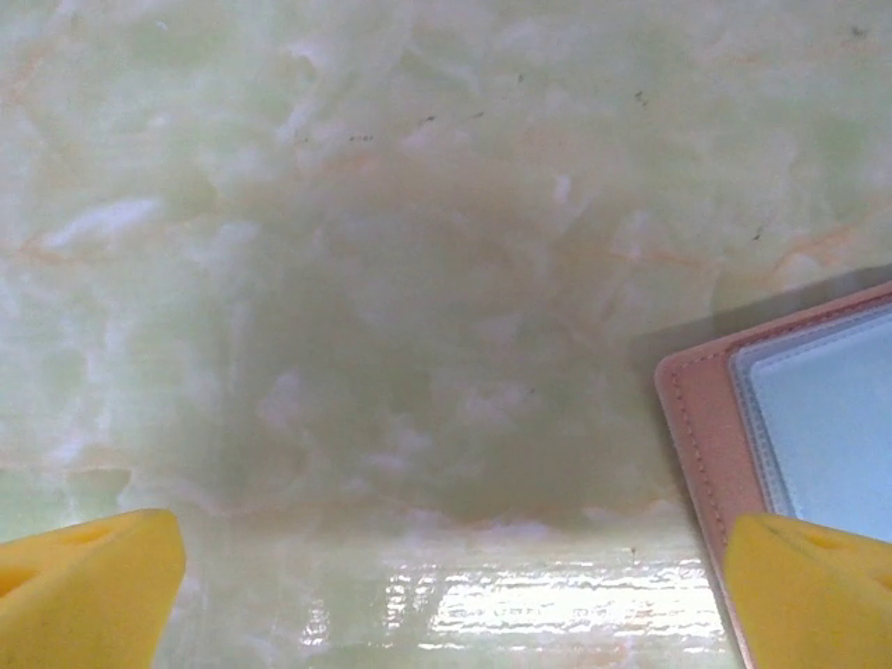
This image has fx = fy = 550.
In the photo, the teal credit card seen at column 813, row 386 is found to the right of the gripper.
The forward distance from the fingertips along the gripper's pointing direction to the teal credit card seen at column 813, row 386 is 3.3 cm.
